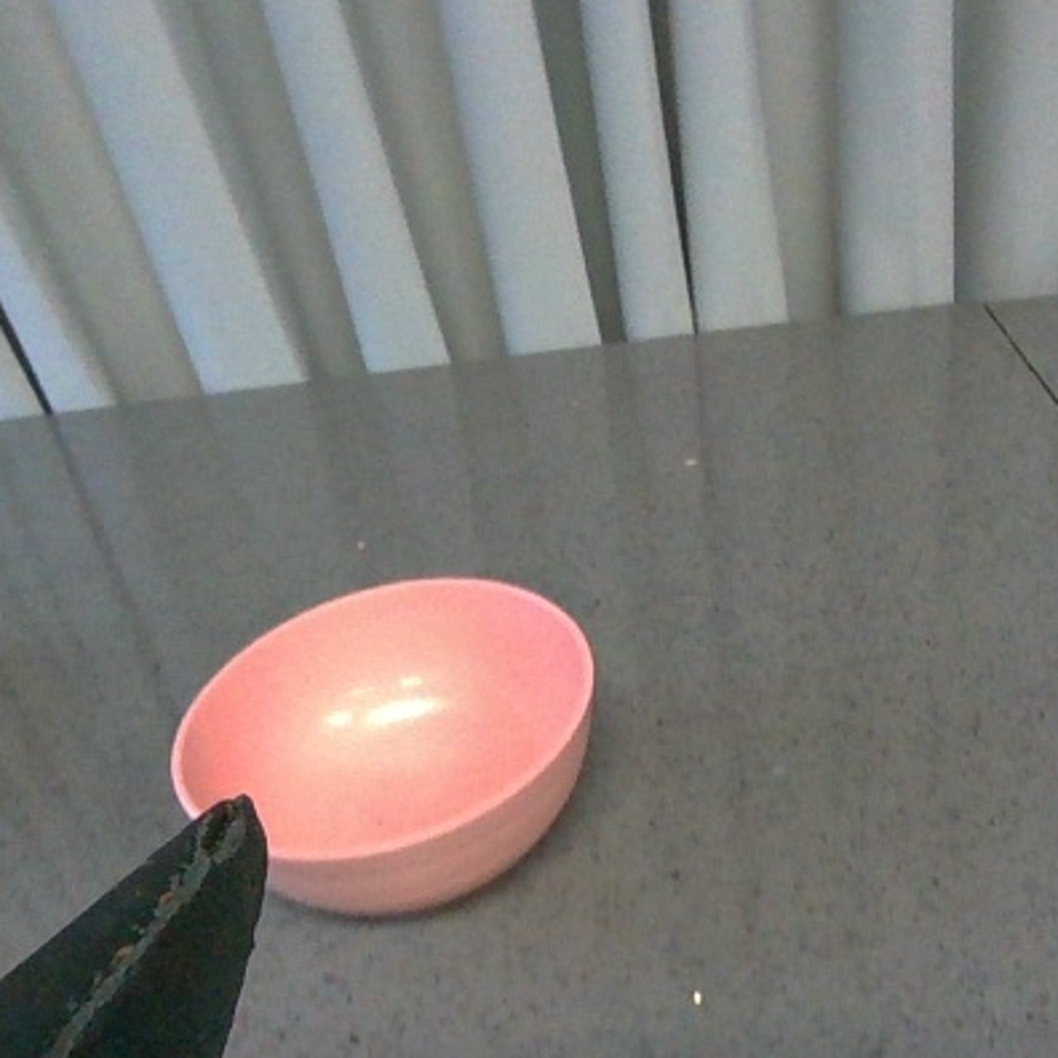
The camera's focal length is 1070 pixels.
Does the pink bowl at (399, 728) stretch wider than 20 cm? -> no
